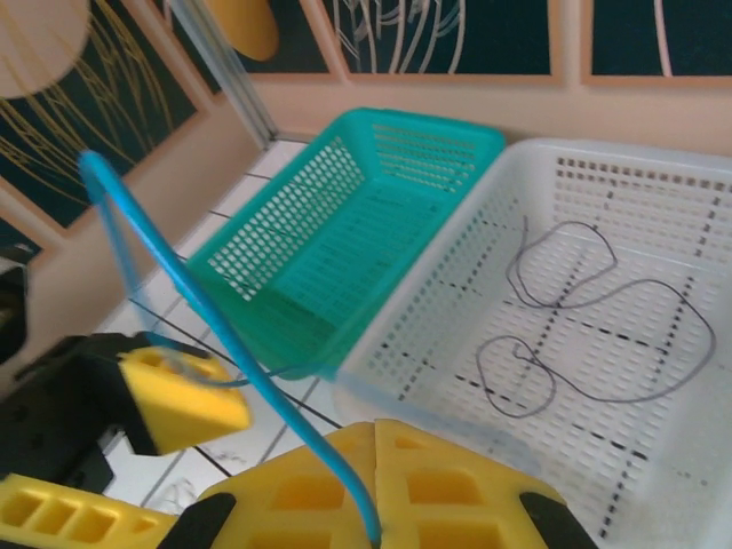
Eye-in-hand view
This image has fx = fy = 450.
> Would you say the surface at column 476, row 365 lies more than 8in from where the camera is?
yes
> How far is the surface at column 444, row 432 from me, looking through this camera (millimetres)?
418mm or so.
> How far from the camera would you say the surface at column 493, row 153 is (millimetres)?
Approximately 479mm.
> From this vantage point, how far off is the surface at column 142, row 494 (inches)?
About 19.4in.
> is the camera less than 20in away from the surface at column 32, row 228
no
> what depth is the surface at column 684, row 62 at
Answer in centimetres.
I'd estimate 43.0cm.
